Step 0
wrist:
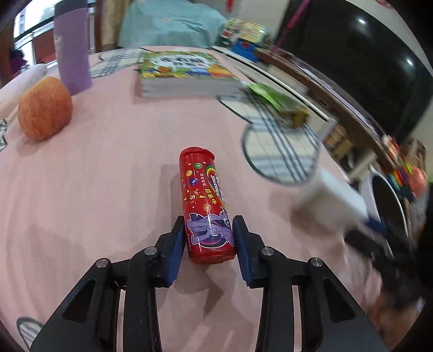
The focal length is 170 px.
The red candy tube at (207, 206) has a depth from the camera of 105 mm.
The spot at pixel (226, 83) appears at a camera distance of 238 mm.
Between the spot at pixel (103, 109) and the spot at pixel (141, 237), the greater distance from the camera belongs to the spot at pixel (103, 109).
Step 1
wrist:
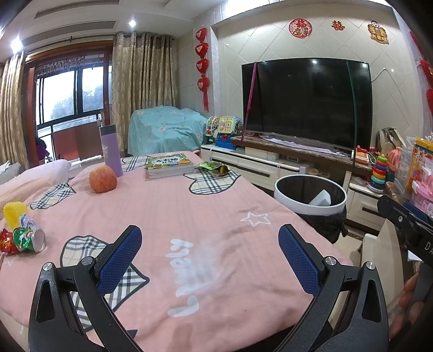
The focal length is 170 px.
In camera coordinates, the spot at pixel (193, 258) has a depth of 229 mm.
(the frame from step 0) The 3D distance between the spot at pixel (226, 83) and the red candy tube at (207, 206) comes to 218 mm.
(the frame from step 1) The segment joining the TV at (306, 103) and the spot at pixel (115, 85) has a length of 2409 mm.
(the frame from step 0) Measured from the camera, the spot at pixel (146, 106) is 201 mm away.
